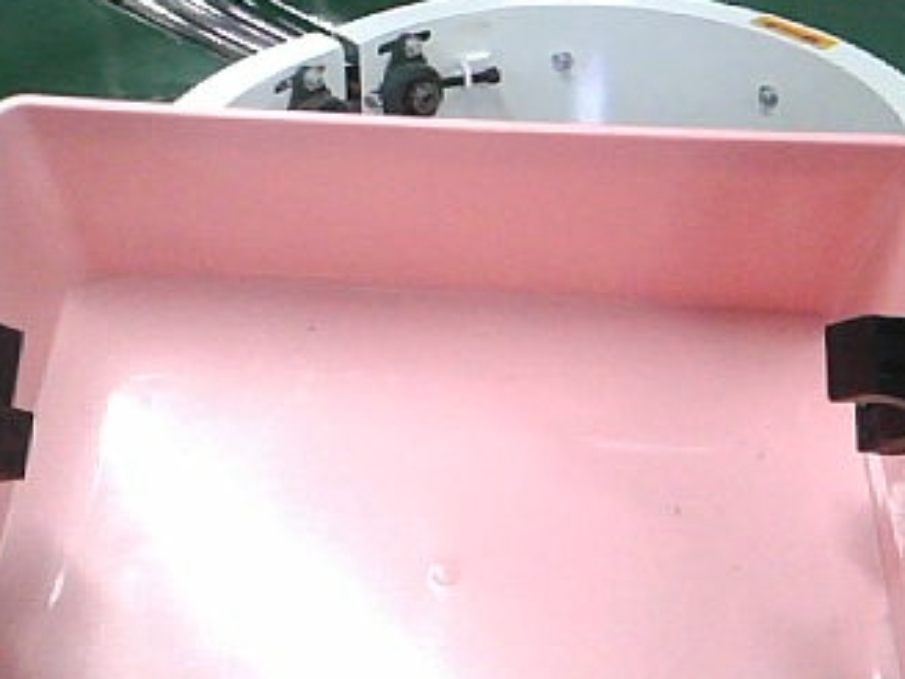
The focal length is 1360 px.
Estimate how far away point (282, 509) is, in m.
0.471
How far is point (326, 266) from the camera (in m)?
0.517
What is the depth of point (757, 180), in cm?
47.2
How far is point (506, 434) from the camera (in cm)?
49.3
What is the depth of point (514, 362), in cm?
51.4
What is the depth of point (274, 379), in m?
0.502
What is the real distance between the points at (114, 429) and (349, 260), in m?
0.103
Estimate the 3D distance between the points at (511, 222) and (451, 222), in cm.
2.3
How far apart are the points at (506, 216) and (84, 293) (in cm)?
16.6
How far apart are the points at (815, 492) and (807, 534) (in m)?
0.016
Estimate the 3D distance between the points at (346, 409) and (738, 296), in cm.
15.5
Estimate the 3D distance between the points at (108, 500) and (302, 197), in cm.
12.4
